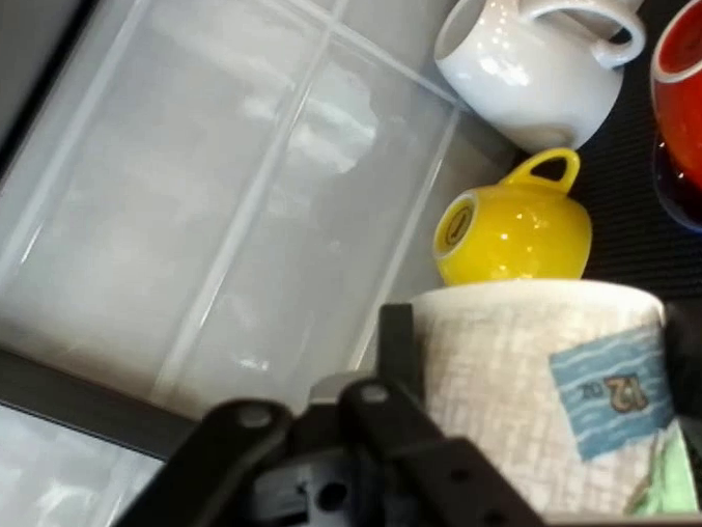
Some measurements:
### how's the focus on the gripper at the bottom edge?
a bit soft and blurry

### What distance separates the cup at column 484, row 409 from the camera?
144mm

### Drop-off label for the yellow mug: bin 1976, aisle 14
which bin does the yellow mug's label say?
The label says bin 1976.

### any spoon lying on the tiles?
No, there's no spoon on the tiles.

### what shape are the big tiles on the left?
rectangular

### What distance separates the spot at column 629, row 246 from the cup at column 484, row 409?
268mm

